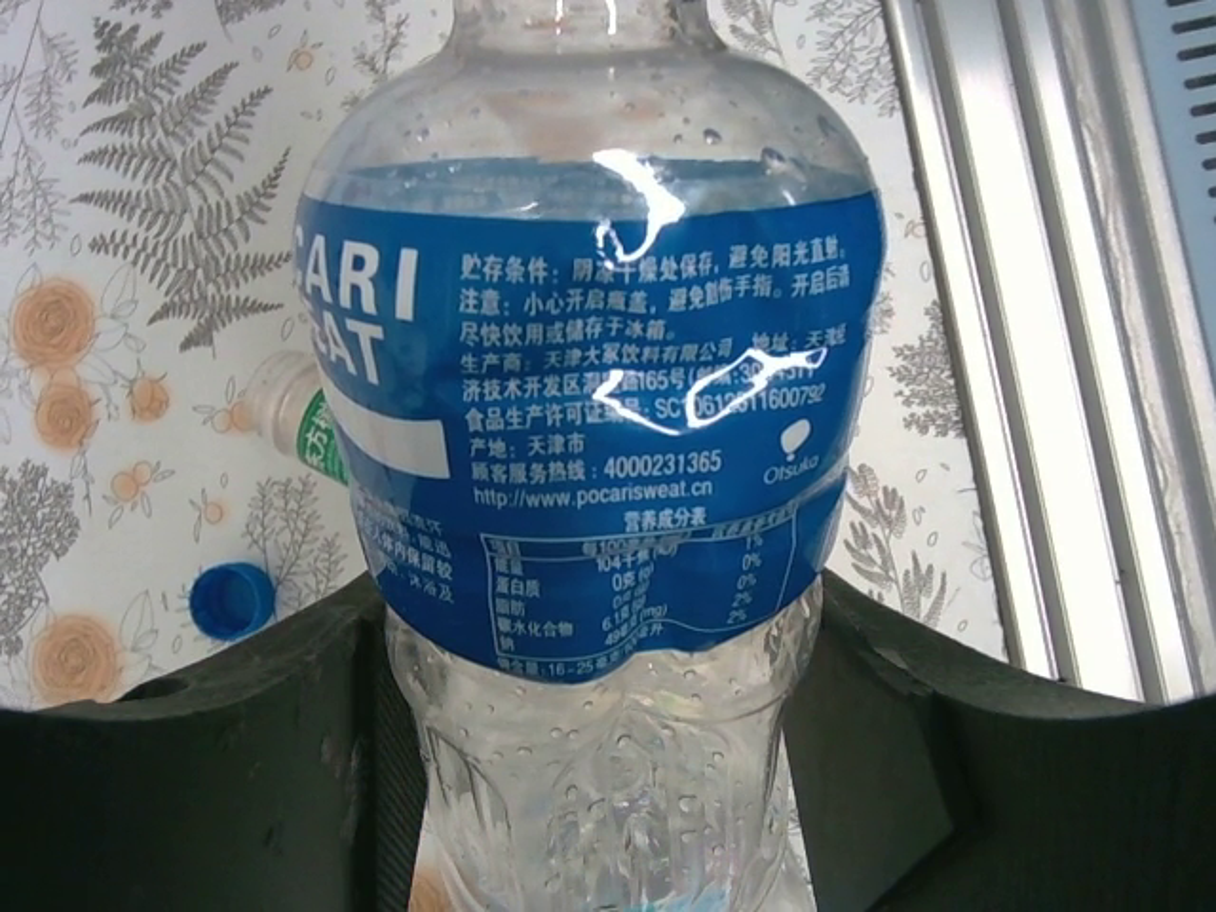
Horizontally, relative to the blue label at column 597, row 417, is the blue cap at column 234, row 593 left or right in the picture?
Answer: left
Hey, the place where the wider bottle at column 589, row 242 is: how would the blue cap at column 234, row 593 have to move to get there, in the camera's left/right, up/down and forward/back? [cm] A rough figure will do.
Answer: right: 15 cm, then up: 7 cm, then back: 25 cm
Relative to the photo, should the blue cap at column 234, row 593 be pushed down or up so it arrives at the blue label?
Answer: up
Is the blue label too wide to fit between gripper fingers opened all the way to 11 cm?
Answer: no
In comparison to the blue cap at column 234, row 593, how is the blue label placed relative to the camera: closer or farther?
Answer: closer
